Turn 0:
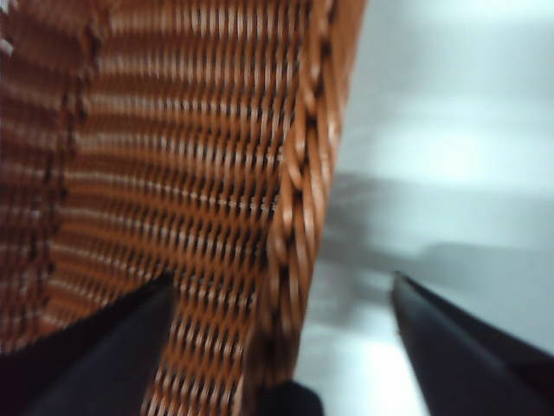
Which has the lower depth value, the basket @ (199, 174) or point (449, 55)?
point (449, 55)

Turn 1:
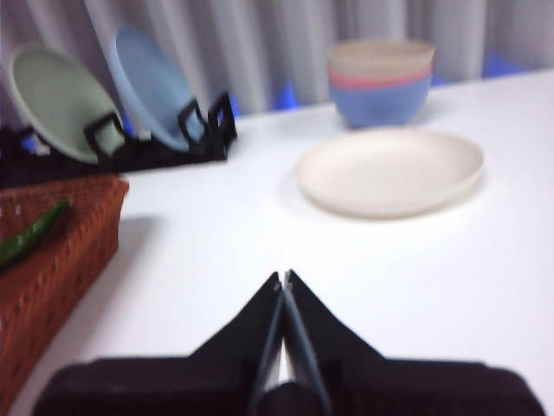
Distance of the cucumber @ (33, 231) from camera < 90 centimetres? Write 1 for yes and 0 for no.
1

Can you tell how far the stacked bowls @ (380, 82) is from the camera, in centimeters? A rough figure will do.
~52 centimetres

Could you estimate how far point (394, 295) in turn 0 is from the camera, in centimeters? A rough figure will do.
~13 centimetres

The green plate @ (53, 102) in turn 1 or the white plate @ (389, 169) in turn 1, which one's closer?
the white plate

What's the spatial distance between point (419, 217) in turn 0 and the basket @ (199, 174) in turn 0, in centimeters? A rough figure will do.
~11 centimetres

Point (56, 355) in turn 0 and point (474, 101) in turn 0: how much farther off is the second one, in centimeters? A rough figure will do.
~8 centimetres

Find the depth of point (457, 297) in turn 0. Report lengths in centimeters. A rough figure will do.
~16 centimetres

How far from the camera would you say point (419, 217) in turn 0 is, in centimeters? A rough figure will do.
~16 centimetres

